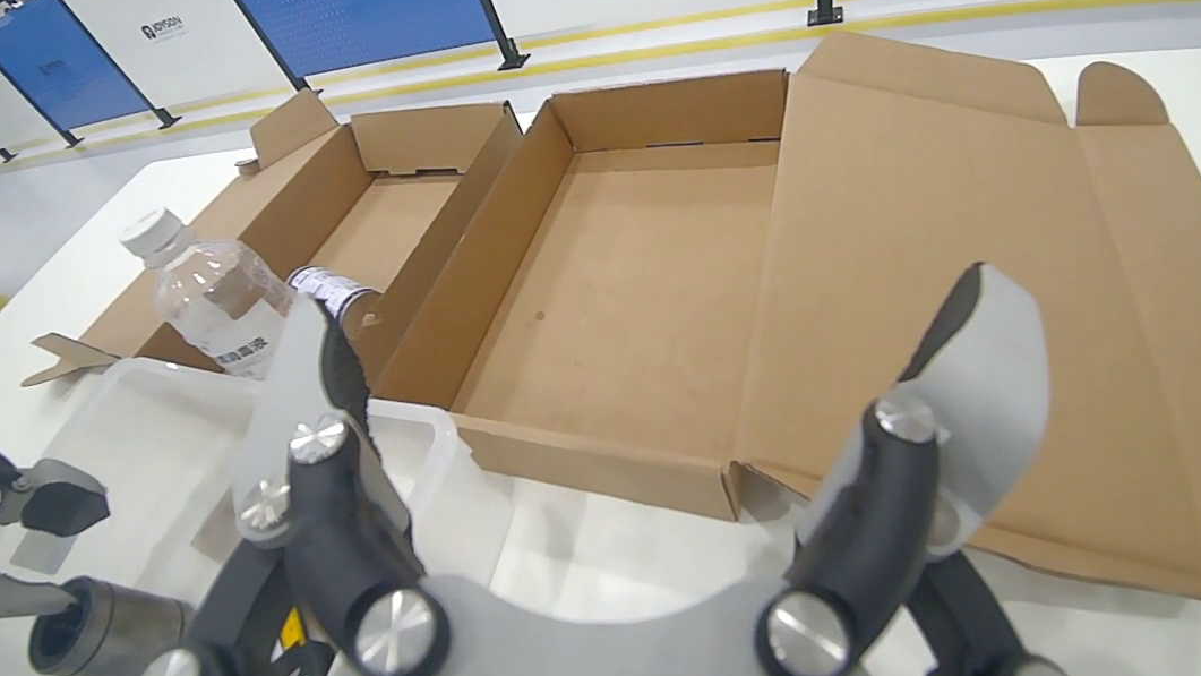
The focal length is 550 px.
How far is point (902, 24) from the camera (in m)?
1.947
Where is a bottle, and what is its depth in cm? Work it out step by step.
Location: (220, 291)
Edges: (172, 326), (247, 247)
Apparent span = sqrt((247 - 172)^2 + (326 - 247)^2) = 109 px
Actual span ≈ 6.2 cm
Depth = focal length * actual span / apparent span = 550 * 6.2 / 109 = 31.3 cm
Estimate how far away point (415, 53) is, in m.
2.912
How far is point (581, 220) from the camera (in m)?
0.465
